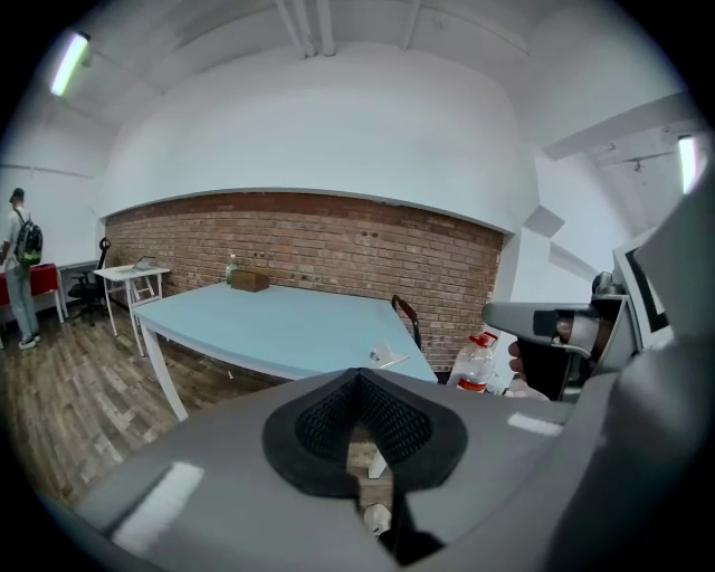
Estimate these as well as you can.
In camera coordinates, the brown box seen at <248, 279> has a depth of 89 centimeters.
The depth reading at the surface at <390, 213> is 106 centimeters.
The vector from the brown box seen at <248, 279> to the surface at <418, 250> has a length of 110 centimeters.
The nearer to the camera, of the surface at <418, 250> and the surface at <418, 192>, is the surface at <418, 192>.
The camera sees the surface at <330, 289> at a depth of 115 centimeters.
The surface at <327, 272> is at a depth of 113 centimeters.
